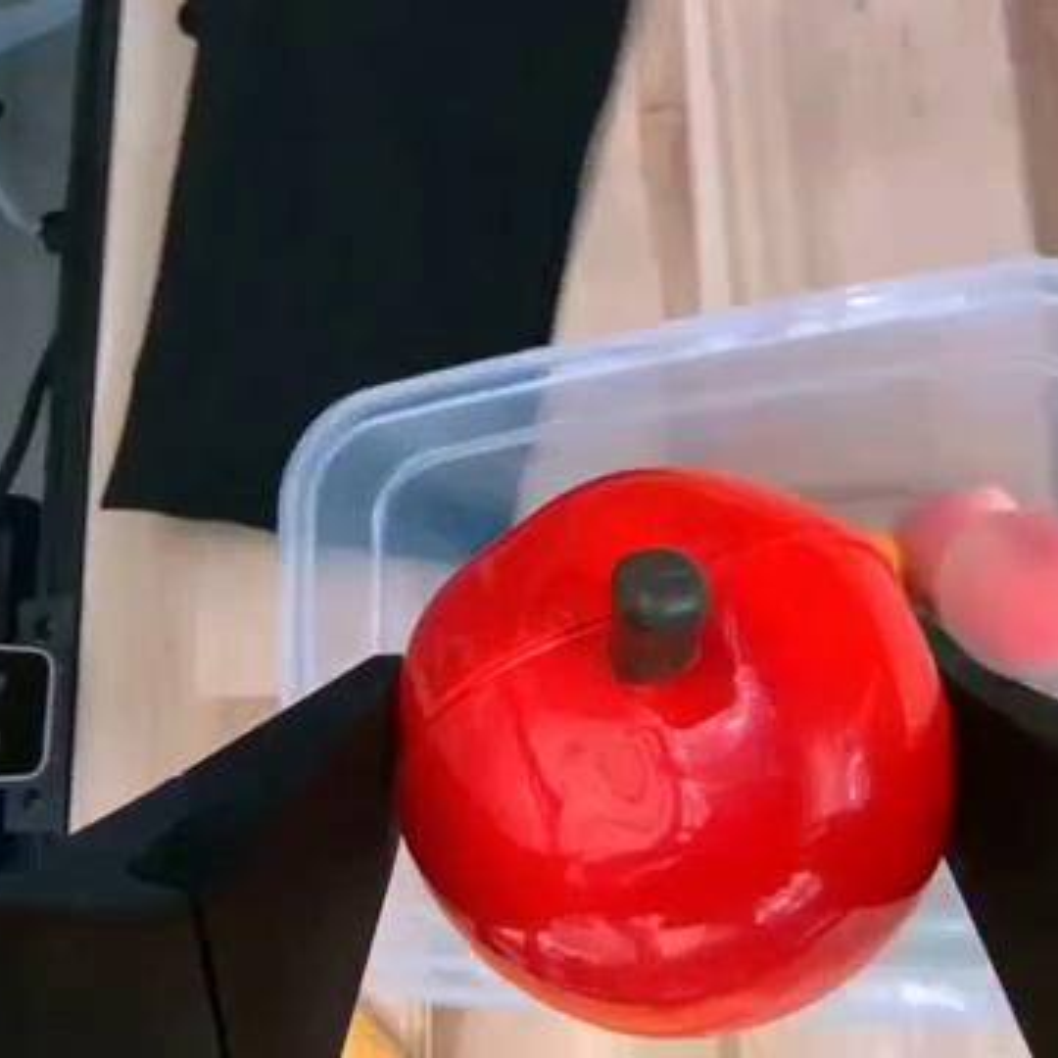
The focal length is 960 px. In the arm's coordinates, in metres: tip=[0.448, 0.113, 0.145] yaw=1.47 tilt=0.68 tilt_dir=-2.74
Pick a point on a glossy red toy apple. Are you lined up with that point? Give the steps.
Glossy red toy apple: pixel (668, 736)
Where the gripper would land, going straight down: (672, 695)
Offset right in the image: about 0.009 m
Offset up in the image: about -0.005 m
Image right, in the arm's axes = (cos(yaw), sin(yaw)) = (cos(1.47), sin(1.47)) = (0.101, 0.995)
Image up, in the arm's axes = (-sin(yaw), cos(yaw)) = (-0.995, 0.101)
Move = offset right * image right + offset up * image up = 0.009 * (0.101, 0.995) + (-0.005) * (-0.995, 0.101) = (0.006, 0.008) m
New position = tip + move = (0.448, 0.113) + (0.006, 0.008) = (0.454, 0.121) m
Distance to move = sqrt(0.006^2 + 0.008^2) = 0.010 m
Lined up (within 0.02 m)? 0.010 < 0.02, so yes
